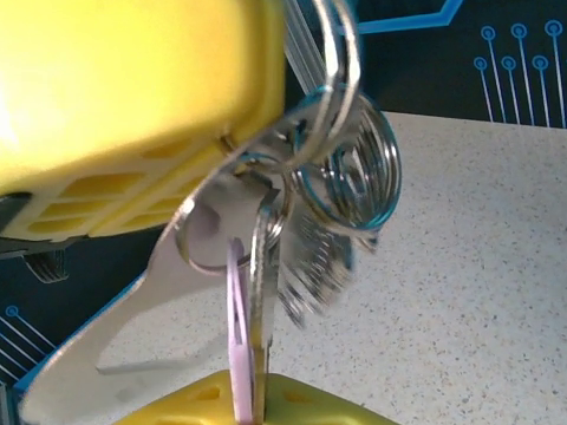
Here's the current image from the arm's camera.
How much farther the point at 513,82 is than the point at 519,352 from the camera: 19.1 cm.
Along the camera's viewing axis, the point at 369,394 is 41.5 cm out.
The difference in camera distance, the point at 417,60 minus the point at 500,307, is 24.4 cm.
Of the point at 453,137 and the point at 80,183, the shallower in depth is the point at 80,183.
